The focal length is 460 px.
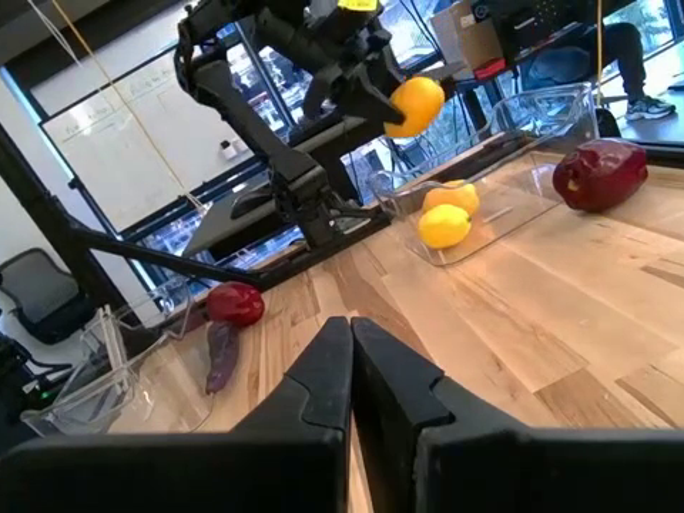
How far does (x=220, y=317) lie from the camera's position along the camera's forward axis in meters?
0.671

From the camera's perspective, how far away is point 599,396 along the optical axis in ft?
0.978

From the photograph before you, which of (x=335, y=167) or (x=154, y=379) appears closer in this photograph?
(x=154, y=379)

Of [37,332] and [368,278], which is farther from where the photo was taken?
[37,332]

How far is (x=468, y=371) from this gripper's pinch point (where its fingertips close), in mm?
290

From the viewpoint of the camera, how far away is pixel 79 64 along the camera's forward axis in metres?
3.080

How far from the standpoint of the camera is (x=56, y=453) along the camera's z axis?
33 millimetres

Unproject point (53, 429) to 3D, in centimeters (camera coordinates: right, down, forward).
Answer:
(-42.0, 25.2, 64.0)

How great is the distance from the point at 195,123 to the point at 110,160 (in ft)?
2.140

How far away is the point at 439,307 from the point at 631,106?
9.913ft

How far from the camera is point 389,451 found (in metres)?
0.073

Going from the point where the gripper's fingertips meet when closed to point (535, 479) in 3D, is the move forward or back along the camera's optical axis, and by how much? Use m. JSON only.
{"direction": "back", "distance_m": 0.073}

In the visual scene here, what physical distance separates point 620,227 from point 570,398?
0.221 m

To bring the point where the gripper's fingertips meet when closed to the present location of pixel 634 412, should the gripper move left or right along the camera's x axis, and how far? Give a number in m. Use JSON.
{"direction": "right", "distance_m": 0.166}

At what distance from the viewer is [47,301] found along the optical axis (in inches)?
122.17

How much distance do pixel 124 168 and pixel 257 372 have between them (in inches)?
118.76

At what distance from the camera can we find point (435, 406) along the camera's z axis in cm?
6.6

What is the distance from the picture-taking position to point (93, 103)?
2.991 meters

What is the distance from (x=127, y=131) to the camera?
9.983ft

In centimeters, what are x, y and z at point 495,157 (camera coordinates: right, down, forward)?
(24.6, -16.1, 76.6)

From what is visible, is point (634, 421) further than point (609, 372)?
No

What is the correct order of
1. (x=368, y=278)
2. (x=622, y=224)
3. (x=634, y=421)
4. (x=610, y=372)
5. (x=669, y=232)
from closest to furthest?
(x=634, y=421)
(x=610, y=372)
(x=669, y=232)
(x=622, y=224)
(x=368, y=278)

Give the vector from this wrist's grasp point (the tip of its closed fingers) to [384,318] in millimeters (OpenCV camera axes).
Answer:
(41, 49, 398)

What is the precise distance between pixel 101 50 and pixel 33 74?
0.526 m

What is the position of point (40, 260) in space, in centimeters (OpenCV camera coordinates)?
(-215.7, 2.5, 315.2)

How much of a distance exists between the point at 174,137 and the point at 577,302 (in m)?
3.117

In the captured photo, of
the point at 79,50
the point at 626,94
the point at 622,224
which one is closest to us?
the point at 622,224
